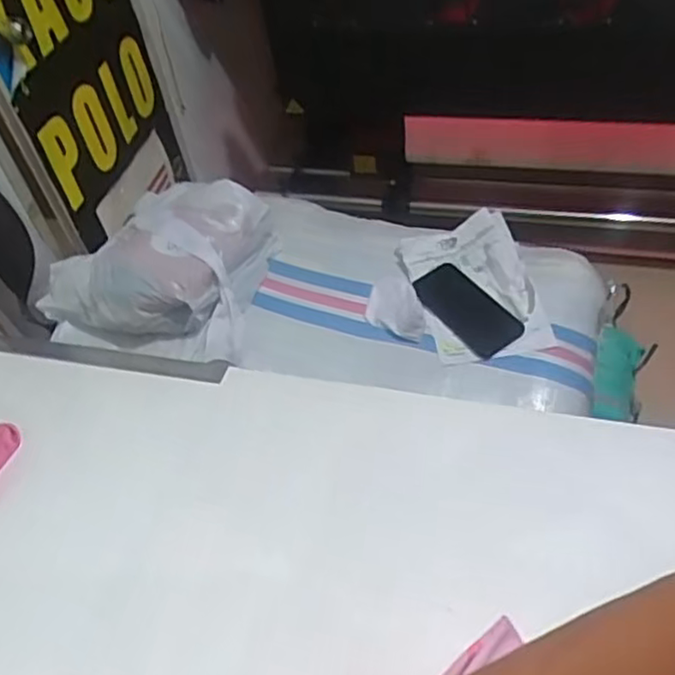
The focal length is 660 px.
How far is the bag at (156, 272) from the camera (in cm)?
103.6
